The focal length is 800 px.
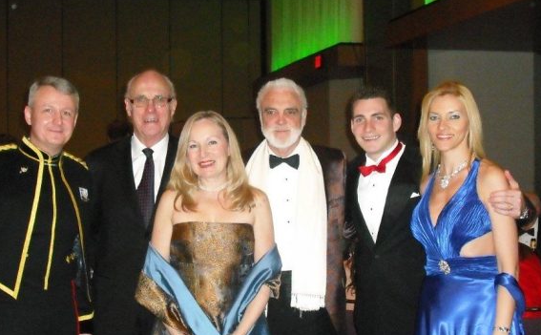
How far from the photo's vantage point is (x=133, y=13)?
12975 mm

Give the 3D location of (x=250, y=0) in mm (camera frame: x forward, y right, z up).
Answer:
(13353, -335, 2774)

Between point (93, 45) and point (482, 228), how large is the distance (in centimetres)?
1084

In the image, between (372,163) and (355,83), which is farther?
(355,83)

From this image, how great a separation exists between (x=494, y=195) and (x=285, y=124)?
0.99 metres

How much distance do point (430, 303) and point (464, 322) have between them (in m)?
0.15

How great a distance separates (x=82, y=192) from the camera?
3114 mm

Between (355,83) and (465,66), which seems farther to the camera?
(355,83)

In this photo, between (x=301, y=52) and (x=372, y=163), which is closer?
(x=372, y=163)

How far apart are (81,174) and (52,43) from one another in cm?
1019

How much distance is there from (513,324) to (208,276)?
1110mm

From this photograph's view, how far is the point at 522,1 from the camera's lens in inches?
234

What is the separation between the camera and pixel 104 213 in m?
3.30

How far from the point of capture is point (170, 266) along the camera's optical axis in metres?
2.95

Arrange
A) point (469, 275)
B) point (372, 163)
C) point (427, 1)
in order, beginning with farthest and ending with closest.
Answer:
point (427, 1) > point (372, 163) > point (469, 275)

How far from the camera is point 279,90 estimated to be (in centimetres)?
345

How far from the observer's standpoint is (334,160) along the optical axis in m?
3.46

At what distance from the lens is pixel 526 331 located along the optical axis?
3763mm

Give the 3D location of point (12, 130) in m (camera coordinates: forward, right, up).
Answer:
(12.76, -4.14, 0.60)

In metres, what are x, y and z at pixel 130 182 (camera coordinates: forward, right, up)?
(3.33, -0.59, -0.06)

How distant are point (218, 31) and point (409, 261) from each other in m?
10.5

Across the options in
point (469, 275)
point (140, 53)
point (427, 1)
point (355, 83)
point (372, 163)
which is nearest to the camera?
point (469, 275)

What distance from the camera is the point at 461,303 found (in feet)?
9.42
